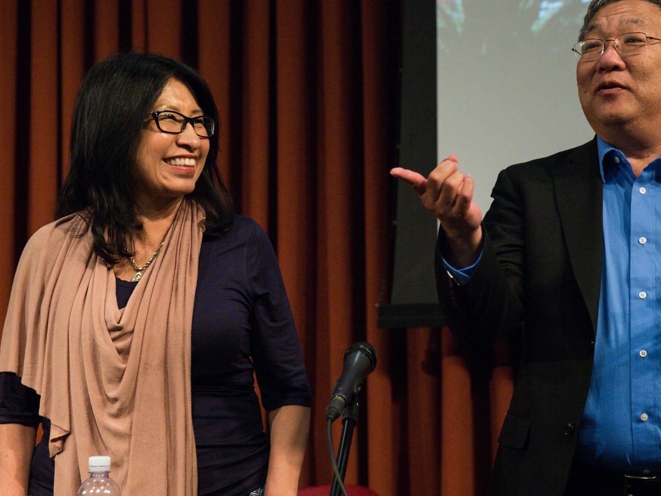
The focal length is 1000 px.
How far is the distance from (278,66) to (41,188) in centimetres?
89

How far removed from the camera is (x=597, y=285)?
72.8 inches

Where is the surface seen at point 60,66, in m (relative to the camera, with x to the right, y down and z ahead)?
(-0.93, -0.62, 3.52)

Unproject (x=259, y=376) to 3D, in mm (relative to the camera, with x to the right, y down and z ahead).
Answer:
(-149, 271, 2116)

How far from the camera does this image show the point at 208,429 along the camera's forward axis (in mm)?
1954

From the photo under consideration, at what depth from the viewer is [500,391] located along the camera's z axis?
9.87 ft

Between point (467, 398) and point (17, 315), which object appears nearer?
point (17, 315)

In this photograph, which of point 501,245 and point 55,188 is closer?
point 501,245

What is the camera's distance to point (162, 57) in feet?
7.24

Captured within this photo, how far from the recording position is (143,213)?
2.17 meters

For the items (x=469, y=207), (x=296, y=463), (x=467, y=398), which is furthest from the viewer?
(x=467, y=398)

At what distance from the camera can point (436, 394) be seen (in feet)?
10.2

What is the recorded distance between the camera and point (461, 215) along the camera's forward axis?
5.55ft

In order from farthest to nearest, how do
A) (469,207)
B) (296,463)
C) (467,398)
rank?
(467,398) → (296,463) → (469,207)

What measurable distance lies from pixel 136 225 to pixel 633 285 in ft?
3.32

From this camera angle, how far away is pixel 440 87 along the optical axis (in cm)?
309

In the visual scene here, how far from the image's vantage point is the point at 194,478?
1895 mm

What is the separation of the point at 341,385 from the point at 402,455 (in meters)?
1.84

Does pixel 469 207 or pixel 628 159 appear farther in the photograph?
pixel 628 159

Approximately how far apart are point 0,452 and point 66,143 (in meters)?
1.69

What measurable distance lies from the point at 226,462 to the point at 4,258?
1742mm

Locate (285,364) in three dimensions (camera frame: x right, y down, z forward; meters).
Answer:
(-0.09, 0.24, 2.05)

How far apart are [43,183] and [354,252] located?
1.07 meters
